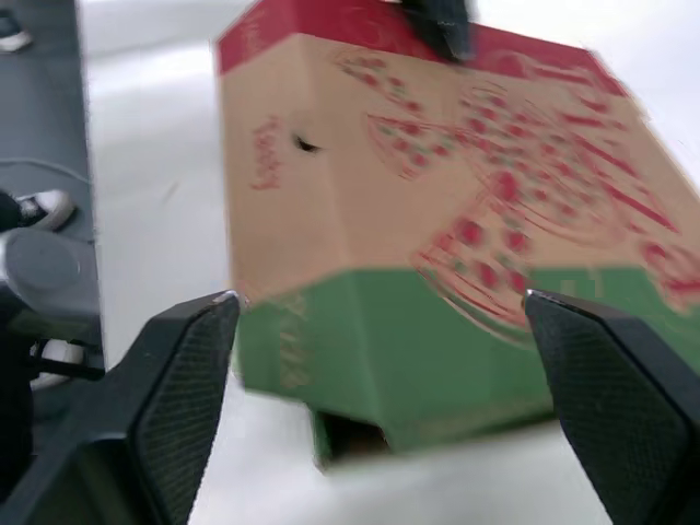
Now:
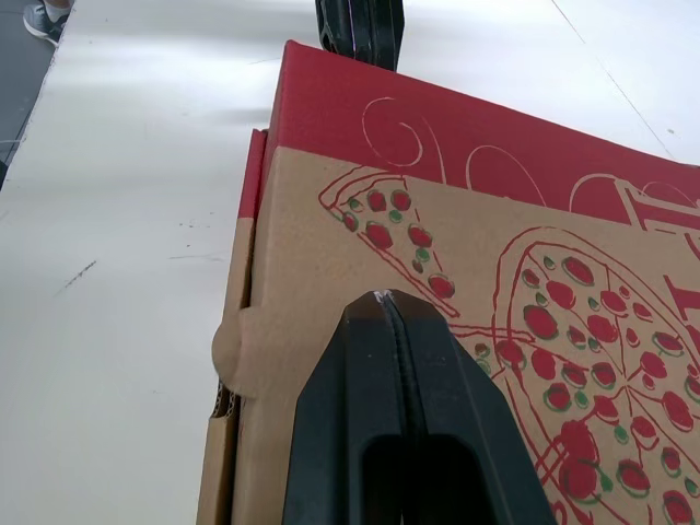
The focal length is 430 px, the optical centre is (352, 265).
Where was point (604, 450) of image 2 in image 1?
[522, 183]
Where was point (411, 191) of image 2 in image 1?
[384, 58]
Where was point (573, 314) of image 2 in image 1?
[497, 123]
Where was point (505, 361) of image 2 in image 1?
[458, 142]
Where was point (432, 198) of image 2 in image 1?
[398, 62]
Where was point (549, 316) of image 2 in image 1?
[482, 123]
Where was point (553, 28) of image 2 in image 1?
out of view
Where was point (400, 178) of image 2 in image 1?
[376, 51]
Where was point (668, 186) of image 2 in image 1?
[554, 60]
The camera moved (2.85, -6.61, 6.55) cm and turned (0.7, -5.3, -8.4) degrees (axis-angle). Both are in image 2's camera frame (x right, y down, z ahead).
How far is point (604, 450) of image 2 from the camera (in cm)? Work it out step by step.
Match in image 1: (522, 183)
Lens distortion: small
Without the rotation = (522, 183) rotated by (-0.7, 5.3, 8.4) degrees = (580, 215)
Shift in y = 215 − 450 = -235 px
Pixels from centre = 215 − 265 = -50 px
Depth = (focal length × move down − pixels from centre × move ahead) ÷ shift = (430 × (-6.61) − (-50) × 6.55) ÷ (-235) = (-2842.3 − (-327.5)) ÷ (-235) = -2514.8 ÷ (-235) = 10.7 cm
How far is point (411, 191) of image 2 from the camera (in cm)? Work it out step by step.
Match in image 1: (384, 58)
Lens distortion: small
Without the rotation = (384, 58) rotated by (-0.7, 5.3, 8.4) degrees = (454, 71)
Shift in y = 71 − 191 = -120 px
Pixels from centre = 71 − 265 = -194 px
Depth = (focal length × move down − pixels from centre × move ahead) ÷ shift = (430 × (-6.61) − (-194) × 6.55) ÷ (-120) = (-2842.3 − (-1270.7)) ÷ (-120) = -1571.6 ÷ (-120) = 13.1 cm
